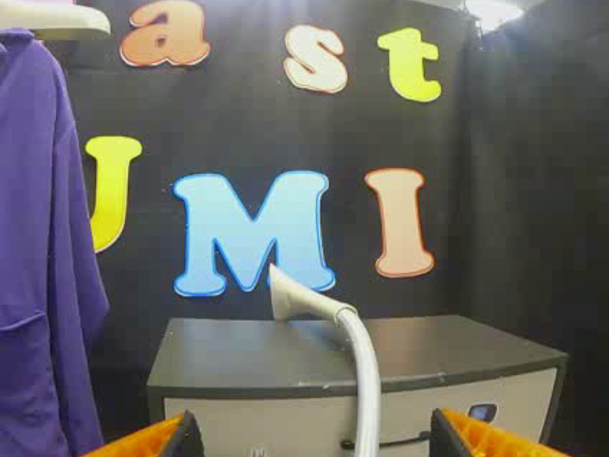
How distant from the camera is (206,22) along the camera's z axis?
1.097 metres

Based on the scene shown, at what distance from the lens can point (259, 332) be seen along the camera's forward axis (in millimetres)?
678

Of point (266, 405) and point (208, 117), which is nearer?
point (266, 405)

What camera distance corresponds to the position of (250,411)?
456 millimetres

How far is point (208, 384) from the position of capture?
0.450 m

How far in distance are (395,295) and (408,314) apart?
0.213 feet

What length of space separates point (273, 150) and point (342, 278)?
0.377m

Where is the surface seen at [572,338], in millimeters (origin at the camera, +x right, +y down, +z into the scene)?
(598, 286, 909)

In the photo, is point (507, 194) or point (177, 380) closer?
point (177, 380)

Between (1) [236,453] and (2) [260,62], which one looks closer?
(1) [236,453]

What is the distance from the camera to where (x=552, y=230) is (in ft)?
3.327

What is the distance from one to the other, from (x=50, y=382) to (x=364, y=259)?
2.627 ft

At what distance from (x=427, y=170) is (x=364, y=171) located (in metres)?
0.191

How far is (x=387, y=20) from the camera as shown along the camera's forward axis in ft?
4.221

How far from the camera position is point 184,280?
95.7 centimetres

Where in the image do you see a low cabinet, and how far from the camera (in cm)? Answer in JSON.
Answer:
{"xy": [265, 355], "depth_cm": 55.6}

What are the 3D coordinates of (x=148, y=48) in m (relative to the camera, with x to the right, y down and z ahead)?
(-0.385, -0.506, 1.035)

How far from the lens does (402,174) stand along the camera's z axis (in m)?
1.186
